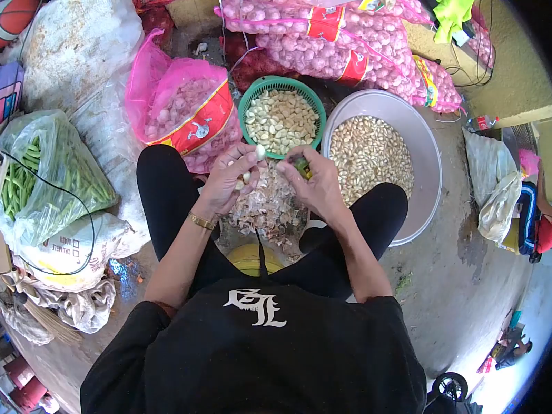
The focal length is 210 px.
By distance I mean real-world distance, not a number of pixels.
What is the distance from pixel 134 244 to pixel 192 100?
0.510 metres

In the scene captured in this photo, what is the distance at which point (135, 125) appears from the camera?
449 millimetres

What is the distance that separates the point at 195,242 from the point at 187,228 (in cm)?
2.7

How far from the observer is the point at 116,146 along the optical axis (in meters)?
0.401

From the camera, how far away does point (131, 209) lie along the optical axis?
0.515 metres

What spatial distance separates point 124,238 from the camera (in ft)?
1.805

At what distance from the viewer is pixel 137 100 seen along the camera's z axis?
0.431 metres

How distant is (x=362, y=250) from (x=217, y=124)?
461mm

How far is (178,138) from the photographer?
1.657ft

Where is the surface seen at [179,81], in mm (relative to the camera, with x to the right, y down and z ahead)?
(-269, -370, 496)

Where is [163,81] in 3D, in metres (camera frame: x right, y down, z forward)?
(-0.306, -0.362, 0.468)

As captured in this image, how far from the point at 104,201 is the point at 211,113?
1.195ft

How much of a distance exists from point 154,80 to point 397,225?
72.3 centimetres

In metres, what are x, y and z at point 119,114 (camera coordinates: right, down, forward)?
(-0.372, -0.229, 0.377)

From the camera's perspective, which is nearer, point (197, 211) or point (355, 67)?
point (197, 211)

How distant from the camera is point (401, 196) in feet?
1.384

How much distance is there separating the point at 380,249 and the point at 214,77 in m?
0.610

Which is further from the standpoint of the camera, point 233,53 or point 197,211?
point 233,53

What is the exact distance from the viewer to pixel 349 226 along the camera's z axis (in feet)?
1.072

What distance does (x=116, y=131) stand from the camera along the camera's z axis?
1.254ft
